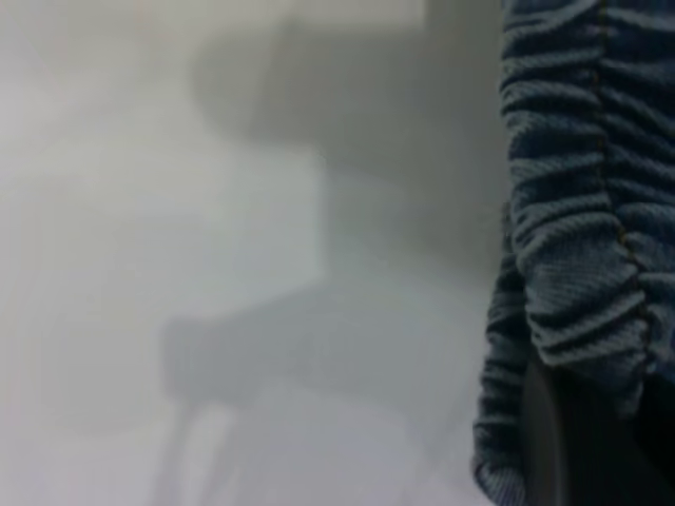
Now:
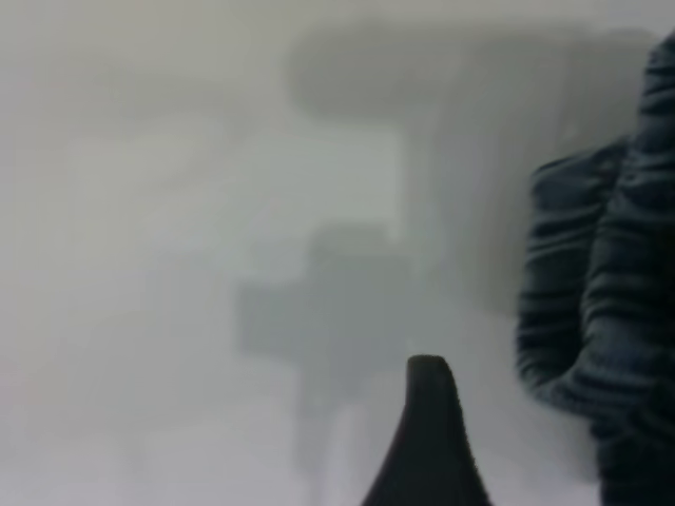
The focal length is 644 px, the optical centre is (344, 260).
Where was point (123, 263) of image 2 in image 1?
out of view
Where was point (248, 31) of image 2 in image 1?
out of view
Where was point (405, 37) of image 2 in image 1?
out of view
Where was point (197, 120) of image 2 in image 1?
out of view
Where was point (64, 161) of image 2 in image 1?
out of view
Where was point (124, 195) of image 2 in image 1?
out of view
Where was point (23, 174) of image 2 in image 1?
out of view
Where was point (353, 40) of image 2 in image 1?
out of view
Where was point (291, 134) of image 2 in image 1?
out of view
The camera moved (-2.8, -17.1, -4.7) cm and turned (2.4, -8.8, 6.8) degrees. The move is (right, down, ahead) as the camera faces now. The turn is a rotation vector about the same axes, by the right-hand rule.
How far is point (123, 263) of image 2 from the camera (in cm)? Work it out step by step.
Same point in image 1: out of view, so can't triangulate
Estimated depth ≈ 21.3 cm
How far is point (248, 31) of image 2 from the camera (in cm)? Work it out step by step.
Same point in image 1: out of view, so can't triangulate
Estimated depth ≈ 20.3 cm
